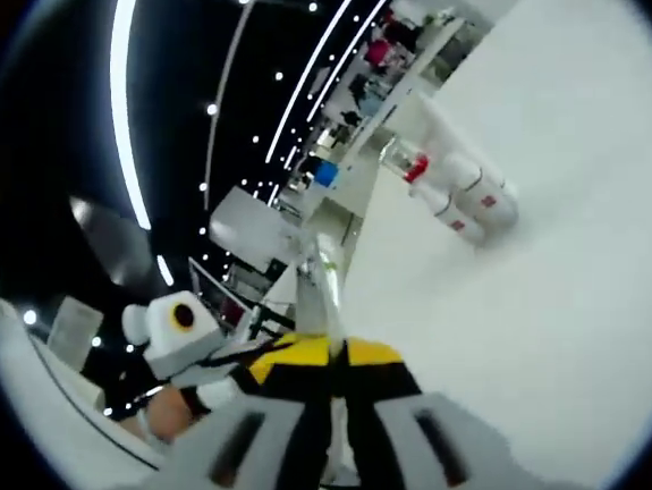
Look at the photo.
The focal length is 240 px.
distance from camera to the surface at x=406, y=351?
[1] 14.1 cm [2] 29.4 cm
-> [2] 29.4 cm
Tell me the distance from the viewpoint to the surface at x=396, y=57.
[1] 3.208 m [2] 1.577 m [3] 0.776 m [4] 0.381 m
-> [1] 3.208 m
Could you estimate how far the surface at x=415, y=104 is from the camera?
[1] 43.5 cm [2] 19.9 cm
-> [2] 19.9 cm
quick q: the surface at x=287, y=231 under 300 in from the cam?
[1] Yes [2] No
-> [1] Yes
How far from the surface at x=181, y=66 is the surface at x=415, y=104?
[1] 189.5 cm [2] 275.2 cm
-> [2] 275.2 cm
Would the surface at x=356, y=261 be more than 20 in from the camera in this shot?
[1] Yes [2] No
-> [1] Yes
